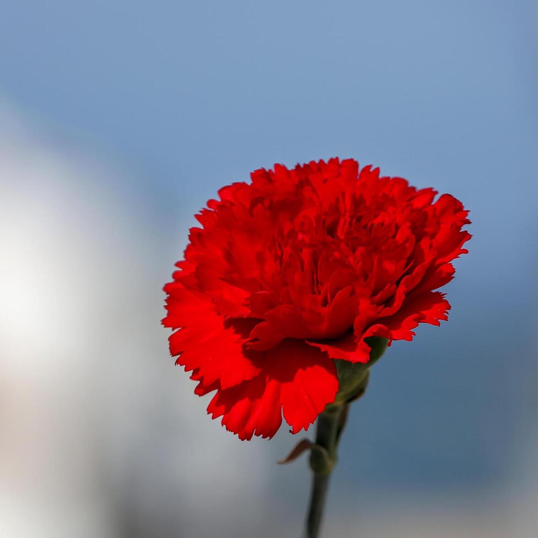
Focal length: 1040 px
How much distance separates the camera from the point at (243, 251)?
Roughly 0.224 m.
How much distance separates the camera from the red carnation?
Roughly 0.214 m.
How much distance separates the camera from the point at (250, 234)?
Roughly 0.225 m.
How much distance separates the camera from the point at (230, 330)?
Roughly 0.231 m.
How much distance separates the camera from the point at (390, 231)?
Roughly 0.220 m.
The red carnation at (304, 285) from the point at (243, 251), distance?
Roughly 0.017 m.
